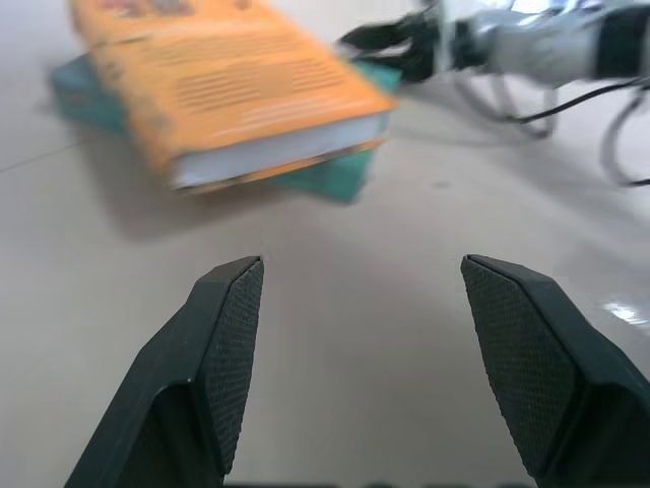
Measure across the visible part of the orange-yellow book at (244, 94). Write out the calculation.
Physical span ≈ 16.8 cm
Edge pixels: (118, 94), (383, 94)
Span in pixels = 383 - 118 = 265 px
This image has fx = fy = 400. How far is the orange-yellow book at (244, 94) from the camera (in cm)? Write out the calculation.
Depth = focal length · physical span / span in pixels = 400 · 16.8 / 265 = 25.4 cm
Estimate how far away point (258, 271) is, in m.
0.098
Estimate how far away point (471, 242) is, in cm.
27.0
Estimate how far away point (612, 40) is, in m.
0.320
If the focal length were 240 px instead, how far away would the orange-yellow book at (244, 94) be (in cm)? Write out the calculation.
Depth = focal length · physical span / span in pixels = 240 · 16.8 / 265 = 15.2 cm
